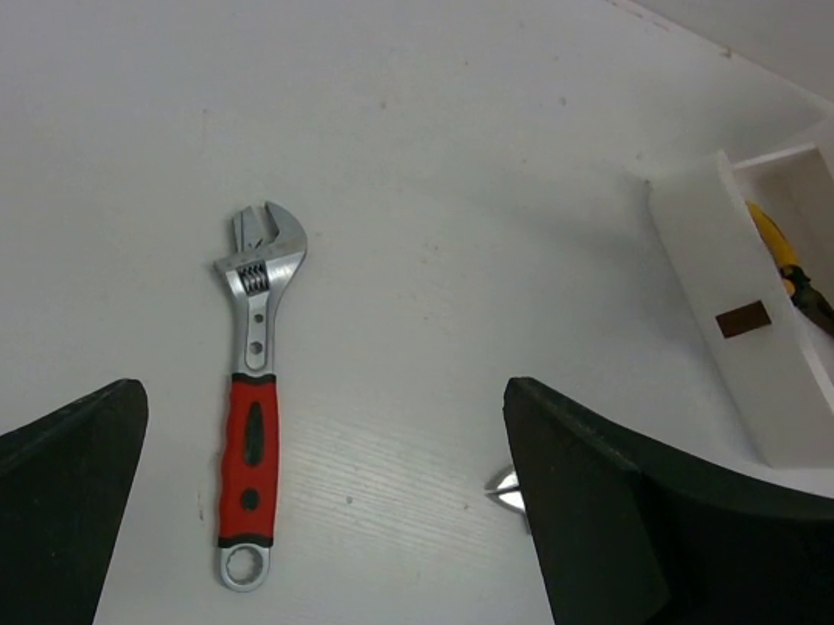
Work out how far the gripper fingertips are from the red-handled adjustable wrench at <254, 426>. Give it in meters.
0.239 m.
